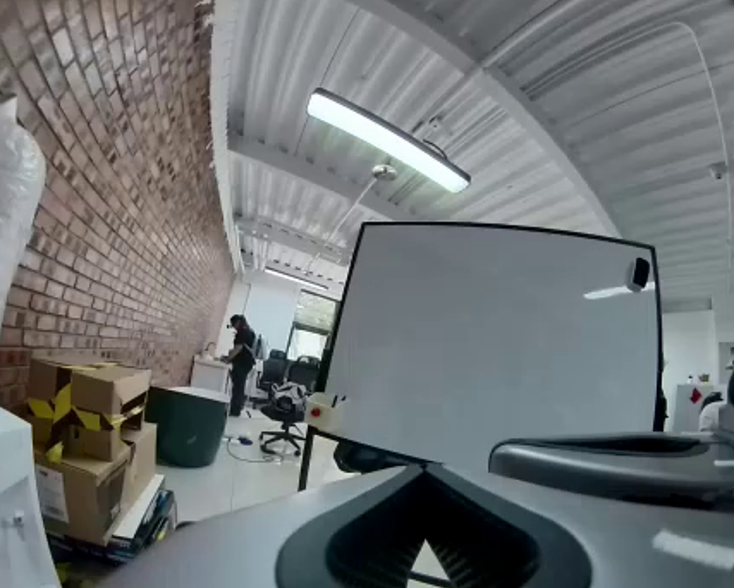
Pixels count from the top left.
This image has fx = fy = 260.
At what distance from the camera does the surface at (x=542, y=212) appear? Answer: 229 cm
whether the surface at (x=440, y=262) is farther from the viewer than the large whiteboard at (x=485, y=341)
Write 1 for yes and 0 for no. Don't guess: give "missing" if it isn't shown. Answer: 1
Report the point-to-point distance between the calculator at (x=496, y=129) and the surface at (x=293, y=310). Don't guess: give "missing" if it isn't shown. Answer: missing
